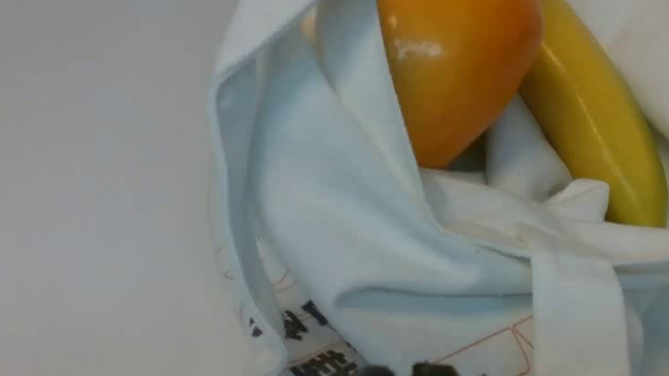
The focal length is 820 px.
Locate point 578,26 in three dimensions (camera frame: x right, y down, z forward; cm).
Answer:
(10.1, -6.7, 33.8)

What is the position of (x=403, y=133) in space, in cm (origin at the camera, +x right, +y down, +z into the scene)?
(1.9, -1.5, 22.3)

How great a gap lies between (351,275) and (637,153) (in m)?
0.148

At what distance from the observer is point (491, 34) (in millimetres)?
270

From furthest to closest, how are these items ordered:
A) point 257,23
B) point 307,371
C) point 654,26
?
1. point 654,26
2. point 307,371
3. point 257,23

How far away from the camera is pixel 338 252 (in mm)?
226

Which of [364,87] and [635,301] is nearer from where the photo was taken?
[364,87]

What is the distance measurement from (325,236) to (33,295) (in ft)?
0.479

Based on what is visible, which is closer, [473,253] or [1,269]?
[473,253]

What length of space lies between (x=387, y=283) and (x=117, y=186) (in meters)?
0.182

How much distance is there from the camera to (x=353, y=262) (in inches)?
8.86

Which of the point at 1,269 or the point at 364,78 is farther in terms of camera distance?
the point at 1,269

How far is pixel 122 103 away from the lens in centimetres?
41.6

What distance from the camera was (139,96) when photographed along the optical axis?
42.1cm

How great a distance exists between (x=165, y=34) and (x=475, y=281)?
29.8cm

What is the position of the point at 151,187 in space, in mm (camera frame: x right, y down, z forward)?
(-80, 0, 366)

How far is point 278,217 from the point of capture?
229 millimetres

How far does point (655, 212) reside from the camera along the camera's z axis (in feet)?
1.011

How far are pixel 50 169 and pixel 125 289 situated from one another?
0.284 feet

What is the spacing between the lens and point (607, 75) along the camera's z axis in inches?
12.83

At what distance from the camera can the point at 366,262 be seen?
225mm

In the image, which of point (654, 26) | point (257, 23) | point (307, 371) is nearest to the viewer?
point (257, 23)

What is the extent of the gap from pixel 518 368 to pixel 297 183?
8.2 cm
